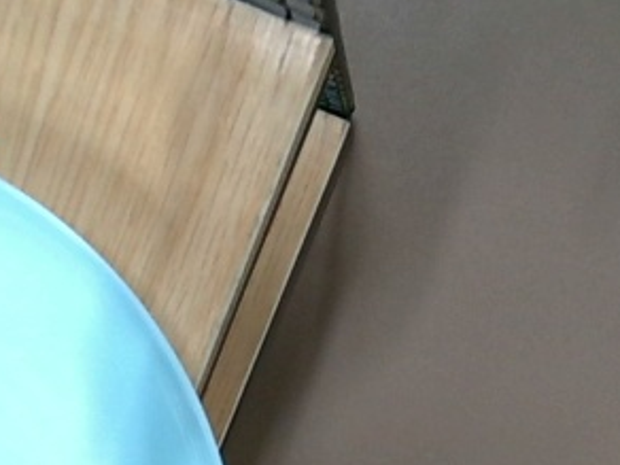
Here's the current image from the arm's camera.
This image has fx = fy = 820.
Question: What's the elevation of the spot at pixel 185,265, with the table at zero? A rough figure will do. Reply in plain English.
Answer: Its height is 163 mm.

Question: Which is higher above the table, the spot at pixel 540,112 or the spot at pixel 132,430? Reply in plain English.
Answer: The spot at pixel 132,430 is higher.

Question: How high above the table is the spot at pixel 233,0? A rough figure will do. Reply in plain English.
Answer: Its height is 161 mm.

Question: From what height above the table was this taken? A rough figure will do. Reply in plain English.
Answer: It's 337 mm up.

